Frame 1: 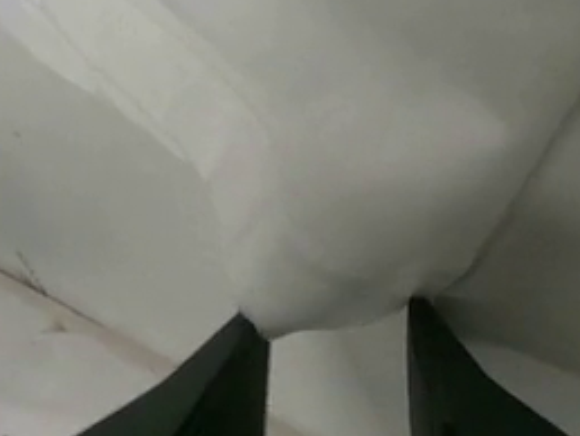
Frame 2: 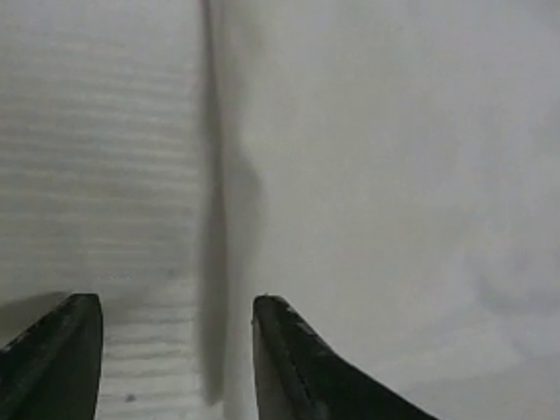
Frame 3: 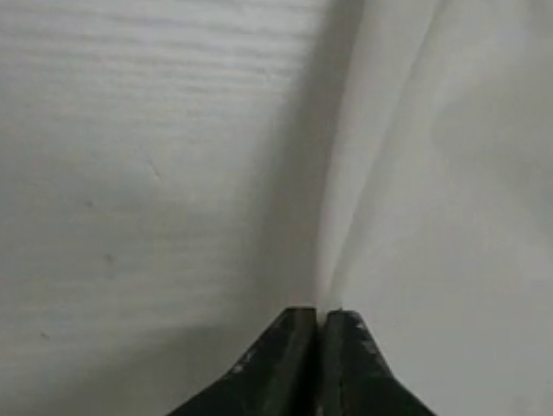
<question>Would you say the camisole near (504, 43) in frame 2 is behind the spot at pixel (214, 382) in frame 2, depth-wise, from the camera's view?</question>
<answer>yes</answer>
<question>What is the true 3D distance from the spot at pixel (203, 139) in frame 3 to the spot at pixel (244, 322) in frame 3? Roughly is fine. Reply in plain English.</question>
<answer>Straight-line distance, the spot at pixel (203, 139) in frame 3 to the spot at pixel (244, 322) in frame 3: 4 cm.</answer>
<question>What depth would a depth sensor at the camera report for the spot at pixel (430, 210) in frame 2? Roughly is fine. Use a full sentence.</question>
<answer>The spot at pixel (430, 210) in frame 2 sits 20 cm from the camera.</answer>
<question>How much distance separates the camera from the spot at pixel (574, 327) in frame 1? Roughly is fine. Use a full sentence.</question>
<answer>The depth of the spot at pixel (574, 327) in frame 1 is 13 cm.</answer>
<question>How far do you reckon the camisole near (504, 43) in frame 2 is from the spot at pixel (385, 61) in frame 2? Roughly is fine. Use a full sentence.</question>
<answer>The straight-line distance between the camisole near (504, 43) in frame 2 and the spot at pixel (385, 61) in frame 2 is 4 cm.</answer>
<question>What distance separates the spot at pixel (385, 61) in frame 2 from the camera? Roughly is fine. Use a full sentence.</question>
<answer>In camera coordinates, the spot at pixel (385, 61) in frame 2 has a depth of 18 cm.</answer>
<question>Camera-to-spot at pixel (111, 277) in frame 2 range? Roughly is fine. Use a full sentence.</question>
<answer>The camera sees the spot at pixel (111, 277) in frame 2 at a depth of 15 cm.</answer>
